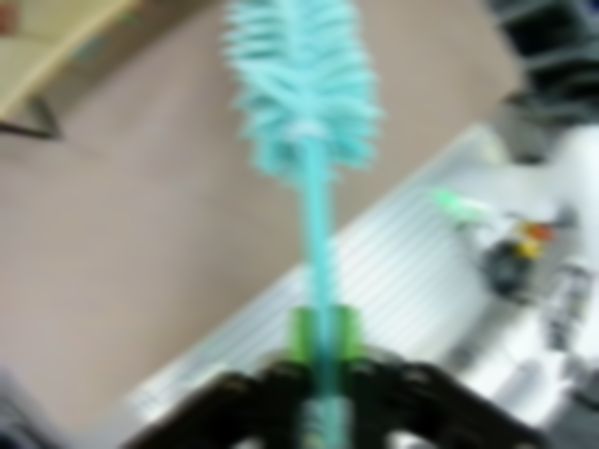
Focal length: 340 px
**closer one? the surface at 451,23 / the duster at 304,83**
The duster at 304,83

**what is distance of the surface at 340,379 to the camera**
121 mm

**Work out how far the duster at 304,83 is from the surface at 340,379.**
121 mm

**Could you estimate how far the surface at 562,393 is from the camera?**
882 mm

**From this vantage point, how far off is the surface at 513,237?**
773 mm

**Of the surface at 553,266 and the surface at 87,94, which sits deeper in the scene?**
The surface at 553,266

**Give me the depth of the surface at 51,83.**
388 mm

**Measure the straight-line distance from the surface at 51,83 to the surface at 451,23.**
708 mm

